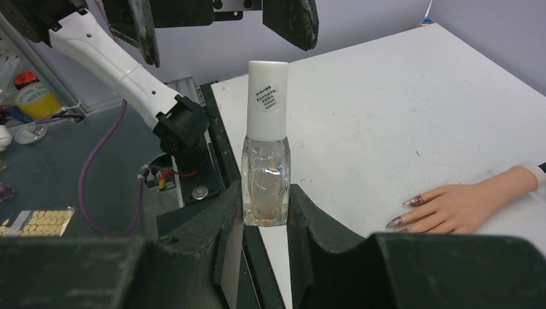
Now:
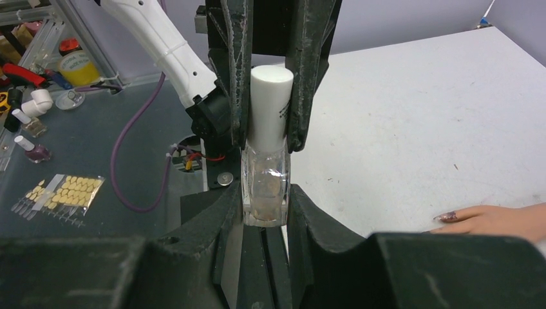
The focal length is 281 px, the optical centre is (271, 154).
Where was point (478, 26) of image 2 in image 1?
[422, 23]
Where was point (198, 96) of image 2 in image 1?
[161, 113]
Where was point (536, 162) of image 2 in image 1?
[486, 140]
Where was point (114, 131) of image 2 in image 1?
[81, 159]
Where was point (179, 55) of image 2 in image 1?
[135, 78]
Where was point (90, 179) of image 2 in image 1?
[59, 211]
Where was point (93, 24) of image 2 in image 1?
[48, 54]
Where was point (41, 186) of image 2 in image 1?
[5, 225]
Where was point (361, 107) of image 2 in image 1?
[325, 108]
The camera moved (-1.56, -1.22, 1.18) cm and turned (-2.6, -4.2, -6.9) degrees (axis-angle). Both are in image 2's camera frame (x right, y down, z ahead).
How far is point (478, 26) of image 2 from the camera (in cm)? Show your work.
In image 1: (422, 23)
Lens distortion: small
Without the rotation = (422, 23) rotated by (2.6, 4.2, 6.9) degrees = (470, 22)
Shift in x = 470 - 478 = -8 px, too small to triangulate
Depth ~ 80.7 cm
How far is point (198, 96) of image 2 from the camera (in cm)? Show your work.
In image 1: (161, 113)
Lens distortion: small
Without the rotation = (161, 113) rotated by (2.6, 4.2, 6.9) degrees = (190, 90)
Shift in x = 190 - 198 = -8 px, too small to triangulate
Depth ~ 44.5 cm
